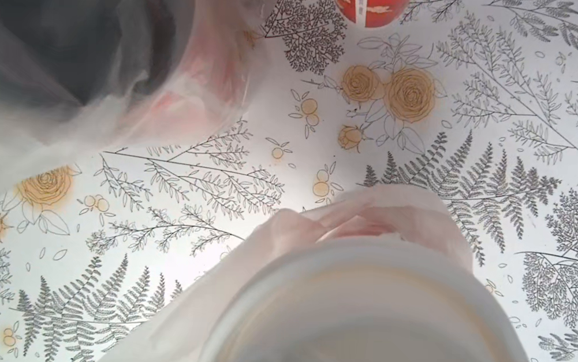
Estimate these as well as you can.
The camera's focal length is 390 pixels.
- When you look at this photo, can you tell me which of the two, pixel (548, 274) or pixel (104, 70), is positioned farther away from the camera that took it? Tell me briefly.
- Given pixel (548, 274) and pixel (104, 70), the farther one from the lens is pixel (548, 274).
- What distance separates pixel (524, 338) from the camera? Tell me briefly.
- Seen from the camera, pixel (524, 338) lies at a depth of 0.286 metres.
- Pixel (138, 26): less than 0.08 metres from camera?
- no
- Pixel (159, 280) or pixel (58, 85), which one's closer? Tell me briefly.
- Between pixel (58, 85) and pixel (159, 280), the one that comes first in depth is pixel (58, 85).
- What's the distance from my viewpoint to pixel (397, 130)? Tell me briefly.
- Pixel (397, 130) is at a depth of 0.299 metres.
